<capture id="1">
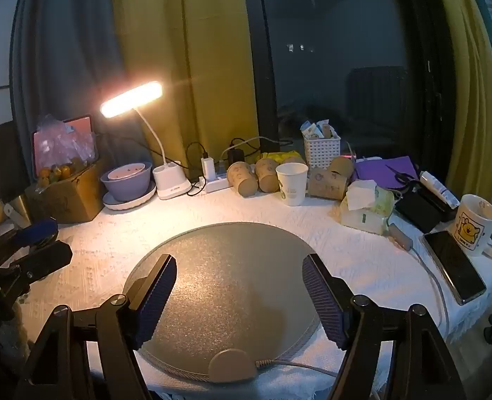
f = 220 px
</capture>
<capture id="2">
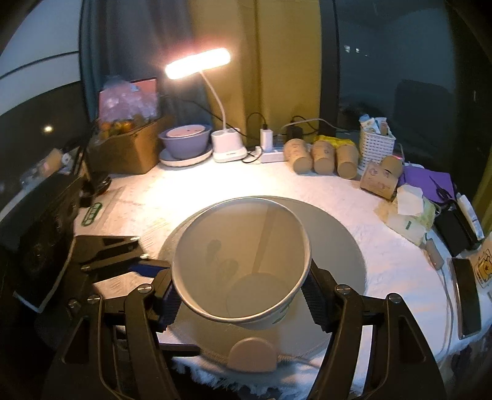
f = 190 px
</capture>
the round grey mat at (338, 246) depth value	0.267 m
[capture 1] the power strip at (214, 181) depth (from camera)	0.604 m
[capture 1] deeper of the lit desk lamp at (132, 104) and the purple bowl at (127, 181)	The purple bowl
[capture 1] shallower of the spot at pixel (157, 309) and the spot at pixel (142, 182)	The spot at pixel (157, 309)
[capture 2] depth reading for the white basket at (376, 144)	0.411 m
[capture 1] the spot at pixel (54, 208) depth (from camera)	0.451 m
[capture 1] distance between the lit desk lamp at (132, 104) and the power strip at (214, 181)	0.308 m
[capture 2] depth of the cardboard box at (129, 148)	0.460 m
